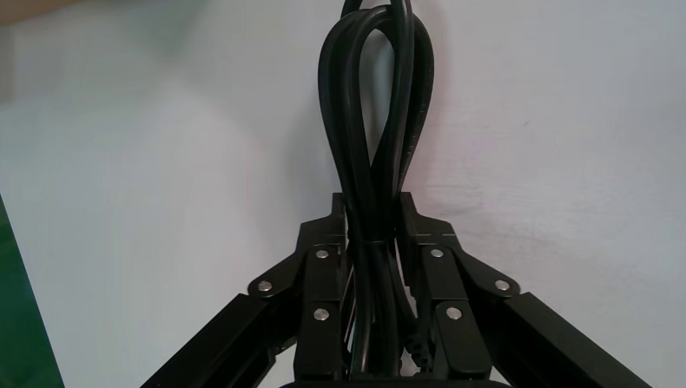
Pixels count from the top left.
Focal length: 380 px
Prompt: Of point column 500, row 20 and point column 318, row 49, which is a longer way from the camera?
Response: point column 318, row 49

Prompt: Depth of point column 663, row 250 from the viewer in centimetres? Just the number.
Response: 14.4

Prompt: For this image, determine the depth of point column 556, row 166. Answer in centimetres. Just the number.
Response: 15.0

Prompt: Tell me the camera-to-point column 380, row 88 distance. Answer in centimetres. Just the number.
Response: 16.9

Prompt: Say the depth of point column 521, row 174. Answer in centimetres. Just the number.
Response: 15.6

